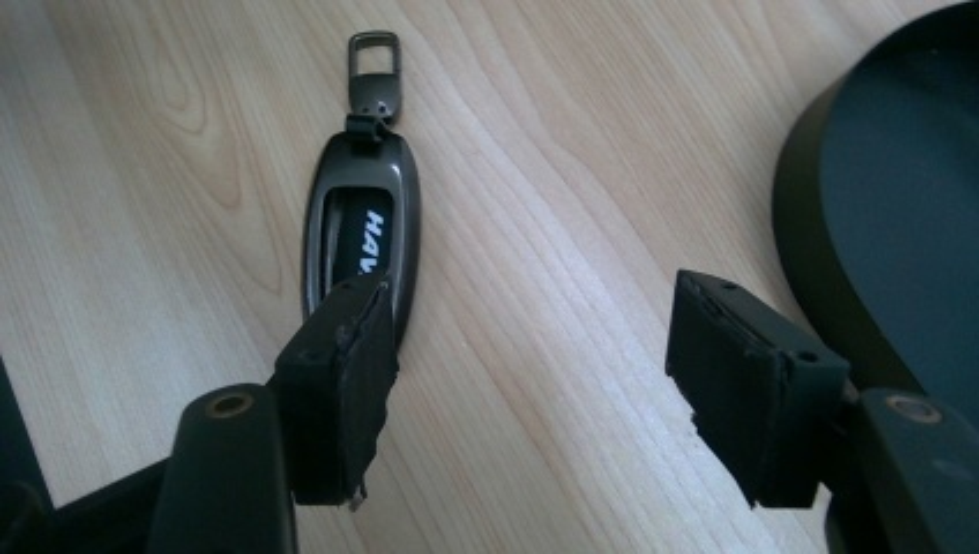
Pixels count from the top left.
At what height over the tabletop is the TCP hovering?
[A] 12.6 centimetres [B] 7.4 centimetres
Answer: B
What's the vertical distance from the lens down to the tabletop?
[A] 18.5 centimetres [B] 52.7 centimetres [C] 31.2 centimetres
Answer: A
